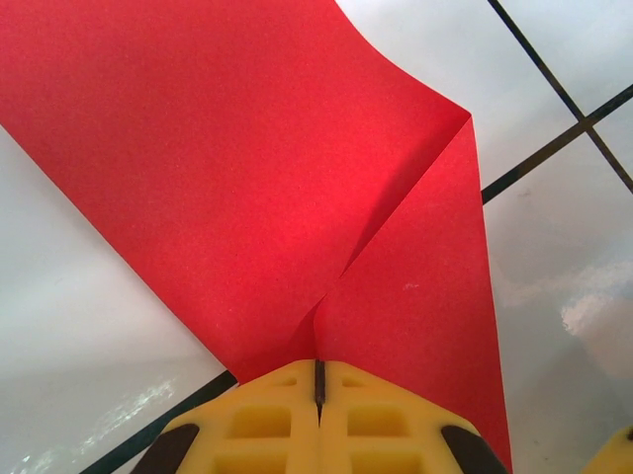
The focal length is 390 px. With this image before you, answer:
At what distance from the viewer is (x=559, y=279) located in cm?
11.9

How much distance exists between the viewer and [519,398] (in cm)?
10.8

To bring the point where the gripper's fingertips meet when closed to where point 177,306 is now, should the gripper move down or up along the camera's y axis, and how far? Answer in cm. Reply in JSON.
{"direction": "up", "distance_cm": 1.8}

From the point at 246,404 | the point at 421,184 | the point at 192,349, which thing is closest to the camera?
the point at 246,404

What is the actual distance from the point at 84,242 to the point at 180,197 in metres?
0.025

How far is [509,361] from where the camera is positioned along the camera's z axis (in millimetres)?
109

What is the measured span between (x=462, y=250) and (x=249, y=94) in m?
0.073

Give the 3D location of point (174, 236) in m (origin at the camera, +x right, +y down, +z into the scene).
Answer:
(-0.034, -0.001, 0.094)

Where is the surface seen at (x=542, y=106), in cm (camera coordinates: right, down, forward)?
(7.8, -4.6, 13.3)

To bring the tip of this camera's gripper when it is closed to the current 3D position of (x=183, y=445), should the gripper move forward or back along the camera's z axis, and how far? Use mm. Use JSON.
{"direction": "back", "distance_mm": 35}

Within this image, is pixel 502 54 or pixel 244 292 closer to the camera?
pixel 244 292

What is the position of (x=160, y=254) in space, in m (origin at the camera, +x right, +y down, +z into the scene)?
(-0.037, 0.004, 0.094)

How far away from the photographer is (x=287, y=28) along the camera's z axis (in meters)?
0.115

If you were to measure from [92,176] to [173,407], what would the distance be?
58 millimetres

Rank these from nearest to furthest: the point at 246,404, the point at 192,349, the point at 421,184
the point at 246,404 < the point at 192,349 < the point at 421,184

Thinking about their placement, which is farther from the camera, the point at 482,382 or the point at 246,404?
the point at 482,382

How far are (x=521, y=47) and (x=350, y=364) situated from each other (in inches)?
4.91

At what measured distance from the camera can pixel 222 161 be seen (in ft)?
0.332

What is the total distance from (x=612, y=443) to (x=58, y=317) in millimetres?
128

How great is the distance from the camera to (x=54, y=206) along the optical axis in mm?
93

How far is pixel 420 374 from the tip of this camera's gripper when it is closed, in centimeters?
2.6

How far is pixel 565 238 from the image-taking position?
12.3cm

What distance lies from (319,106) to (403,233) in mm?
43

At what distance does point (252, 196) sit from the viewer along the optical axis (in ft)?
0.329

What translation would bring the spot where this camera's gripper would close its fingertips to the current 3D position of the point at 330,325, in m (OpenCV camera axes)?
(0.003, -0.013, 0.003)

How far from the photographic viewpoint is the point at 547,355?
0.112 meters

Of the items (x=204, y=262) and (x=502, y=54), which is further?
(x=502, y=54)
